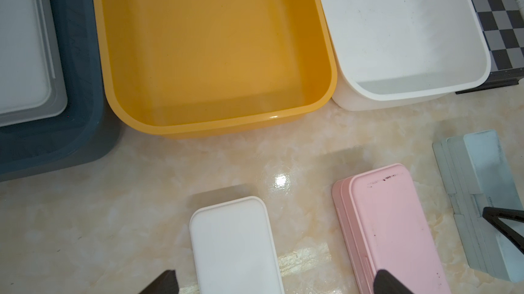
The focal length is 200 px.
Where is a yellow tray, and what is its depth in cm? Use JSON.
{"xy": [217, 62], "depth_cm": 29.3}
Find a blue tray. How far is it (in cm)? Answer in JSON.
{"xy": [93, 129], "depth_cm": 18.8}
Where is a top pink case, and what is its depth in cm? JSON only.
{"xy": [384, 223], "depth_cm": 23.6}
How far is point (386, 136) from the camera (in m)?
0.327
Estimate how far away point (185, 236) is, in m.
0.252
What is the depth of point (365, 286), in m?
0.254
